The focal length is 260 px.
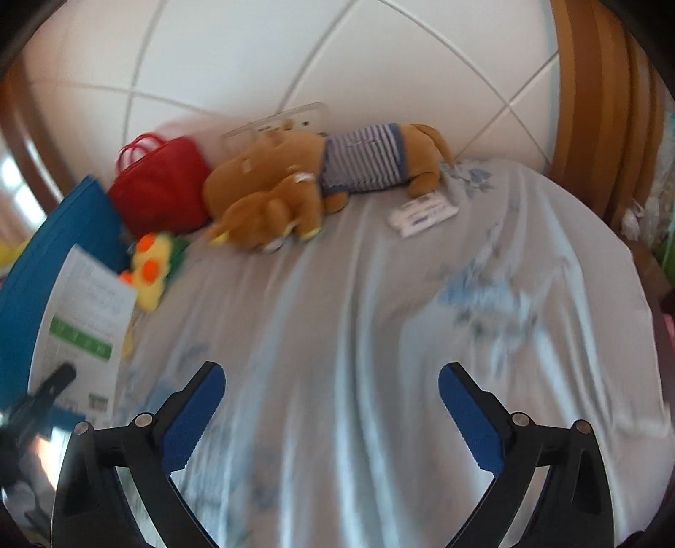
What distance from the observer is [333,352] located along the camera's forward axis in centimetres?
29.7

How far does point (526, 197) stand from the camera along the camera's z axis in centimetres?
37.1

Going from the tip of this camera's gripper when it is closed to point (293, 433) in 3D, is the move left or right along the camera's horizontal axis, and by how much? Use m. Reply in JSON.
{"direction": "left", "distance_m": 0.043}

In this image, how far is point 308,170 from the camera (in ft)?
1.370

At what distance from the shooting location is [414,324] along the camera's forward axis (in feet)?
0.953

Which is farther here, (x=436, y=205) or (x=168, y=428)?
(x=436, y=205)

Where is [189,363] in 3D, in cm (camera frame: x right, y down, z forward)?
(-21.7, 11.4, 34.3)

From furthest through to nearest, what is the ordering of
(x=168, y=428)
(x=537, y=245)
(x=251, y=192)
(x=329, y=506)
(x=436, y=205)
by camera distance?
(x=251, y=192) > (x=436, y=205) > (x=537, y=245) > (x=329, y=506) > (x=168, y=428)

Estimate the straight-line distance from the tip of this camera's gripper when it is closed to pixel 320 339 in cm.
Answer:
18.6

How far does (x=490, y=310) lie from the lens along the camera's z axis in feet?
0.895

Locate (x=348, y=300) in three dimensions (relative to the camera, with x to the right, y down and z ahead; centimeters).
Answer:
(2.1, 1.6, 33.5)

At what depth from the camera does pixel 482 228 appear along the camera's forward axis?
35.5cm

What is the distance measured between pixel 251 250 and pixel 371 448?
0.384 meters

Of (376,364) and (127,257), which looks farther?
(127,257)

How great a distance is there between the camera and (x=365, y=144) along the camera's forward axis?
15.89 inches

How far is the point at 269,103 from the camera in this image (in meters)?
0.466

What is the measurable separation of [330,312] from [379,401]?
0.130 m

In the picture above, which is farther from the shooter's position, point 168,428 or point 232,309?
point 232,309

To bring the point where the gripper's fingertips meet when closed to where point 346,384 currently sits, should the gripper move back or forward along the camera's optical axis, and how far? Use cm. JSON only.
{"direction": "forward", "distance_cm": 14.0}

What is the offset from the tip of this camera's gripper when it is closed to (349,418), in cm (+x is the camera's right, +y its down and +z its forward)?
(1.7, 9.8, 11.5)

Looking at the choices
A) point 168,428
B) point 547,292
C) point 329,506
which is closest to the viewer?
point 168,428

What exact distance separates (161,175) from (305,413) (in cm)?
55.5

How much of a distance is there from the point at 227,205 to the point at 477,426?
0.539 meters

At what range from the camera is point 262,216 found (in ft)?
1.258

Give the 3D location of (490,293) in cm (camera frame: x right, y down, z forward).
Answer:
(19.8, 0.7, 28.5)

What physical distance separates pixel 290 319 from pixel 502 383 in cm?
27.3

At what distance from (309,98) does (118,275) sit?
0.626m
